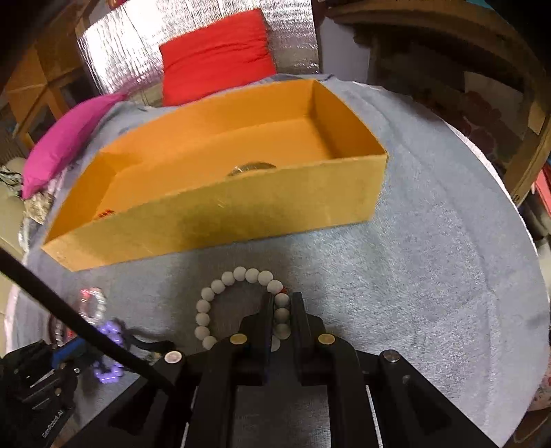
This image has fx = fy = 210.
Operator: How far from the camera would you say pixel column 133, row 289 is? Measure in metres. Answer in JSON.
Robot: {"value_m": 0.153}
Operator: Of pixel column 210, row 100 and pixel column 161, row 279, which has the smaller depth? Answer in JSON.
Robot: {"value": "pixel column 161, row 279"}
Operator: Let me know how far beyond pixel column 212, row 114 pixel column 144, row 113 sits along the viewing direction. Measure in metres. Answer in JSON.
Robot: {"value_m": 0.200}
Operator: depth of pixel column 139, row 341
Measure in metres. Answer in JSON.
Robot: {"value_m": 0.112}
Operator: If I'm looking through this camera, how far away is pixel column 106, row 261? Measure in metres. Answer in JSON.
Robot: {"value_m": 0.166}
